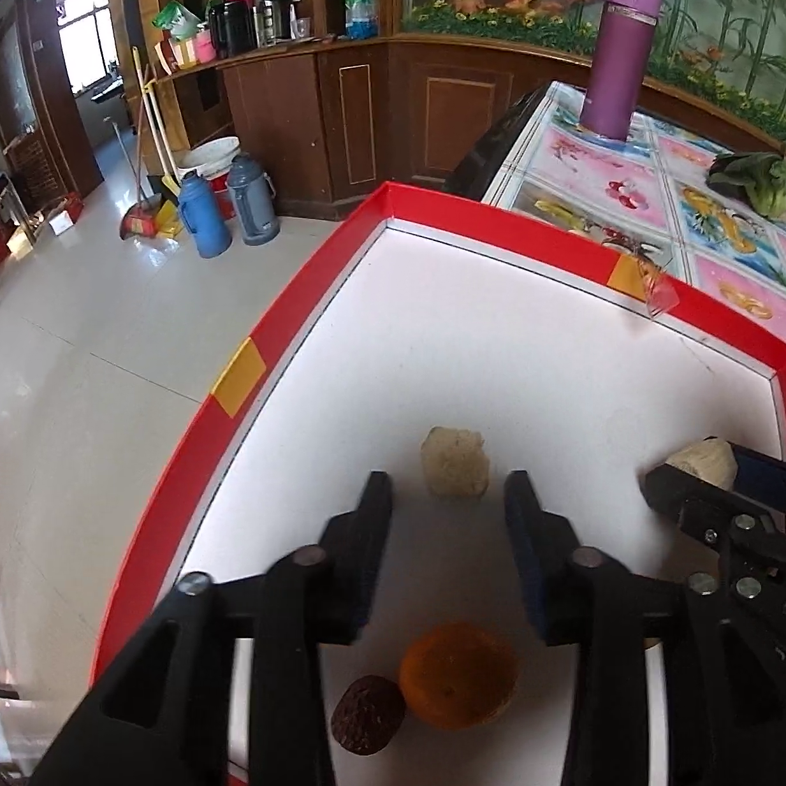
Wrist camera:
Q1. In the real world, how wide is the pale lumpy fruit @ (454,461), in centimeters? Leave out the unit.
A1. 2.2

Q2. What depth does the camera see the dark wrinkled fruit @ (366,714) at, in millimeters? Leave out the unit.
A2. 77

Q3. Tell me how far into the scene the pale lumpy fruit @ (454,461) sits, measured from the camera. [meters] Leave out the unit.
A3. 0.122

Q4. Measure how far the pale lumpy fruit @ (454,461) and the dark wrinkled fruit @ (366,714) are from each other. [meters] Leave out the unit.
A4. 0.083

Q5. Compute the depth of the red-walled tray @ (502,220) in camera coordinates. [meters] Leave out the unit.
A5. 0.181

